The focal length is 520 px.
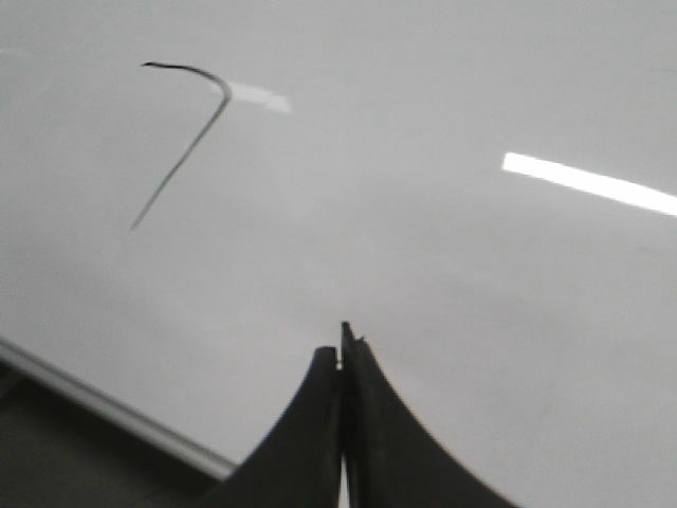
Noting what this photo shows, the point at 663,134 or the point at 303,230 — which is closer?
the point at 663,134

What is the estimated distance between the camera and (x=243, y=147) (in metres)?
0.398

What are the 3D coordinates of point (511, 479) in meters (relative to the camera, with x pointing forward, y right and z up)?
(0.342, 0.115, -0.155)

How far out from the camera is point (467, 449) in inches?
13.79

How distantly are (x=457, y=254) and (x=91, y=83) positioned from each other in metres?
0.335

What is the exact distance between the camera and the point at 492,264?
0.337 metres

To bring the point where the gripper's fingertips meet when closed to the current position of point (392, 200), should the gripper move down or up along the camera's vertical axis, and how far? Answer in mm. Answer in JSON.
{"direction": "up", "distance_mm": 60}

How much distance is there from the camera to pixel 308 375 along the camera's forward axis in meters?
0.098

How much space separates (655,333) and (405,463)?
0.297 metres

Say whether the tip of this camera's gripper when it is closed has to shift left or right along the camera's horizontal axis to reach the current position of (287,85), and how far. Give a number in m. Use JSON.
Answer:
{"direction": "left", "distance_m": 0.038}

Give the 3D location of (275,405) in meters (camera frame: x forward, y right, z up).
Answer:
(0.400, -0.046, -0.126)

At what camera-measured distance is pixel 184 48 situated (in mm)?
410

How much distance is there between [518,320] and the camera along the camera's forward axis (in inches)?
13.14

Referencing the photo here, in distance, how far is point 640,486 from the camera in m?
0.315

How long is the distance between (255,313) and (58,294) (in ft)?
0.654

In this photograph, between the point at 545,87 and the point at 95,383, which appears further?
the point at 95,383

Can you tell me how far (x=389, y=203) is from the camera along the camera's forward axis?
0.360 m

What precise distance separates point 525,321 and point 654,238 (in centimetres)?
8.7

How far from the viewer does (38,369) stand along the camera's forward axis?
0.486 metres

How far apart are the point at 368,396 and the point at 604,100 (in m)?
0.289

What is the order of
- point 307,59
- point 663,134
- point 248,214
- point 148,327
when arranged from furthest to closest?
point 148,327, point 248,214, point 307,59, point 663,134

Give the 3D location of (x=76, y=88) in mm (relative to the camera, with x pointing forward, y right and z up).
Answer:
(450, -221, 131)

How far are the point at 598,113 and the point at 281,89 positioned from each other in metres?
0.211

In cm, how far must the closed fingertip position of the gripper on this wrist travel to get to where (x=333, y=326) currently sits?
26.6

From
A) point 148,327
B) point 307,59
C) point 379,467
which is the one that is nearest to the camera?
point 379,467

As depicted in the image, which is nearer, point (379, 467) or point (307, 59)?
point (379, 467)

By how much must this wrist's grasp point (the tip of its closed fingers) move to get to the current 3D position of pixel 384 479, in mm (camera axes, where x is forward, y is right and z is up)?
(-50, 3, 2)
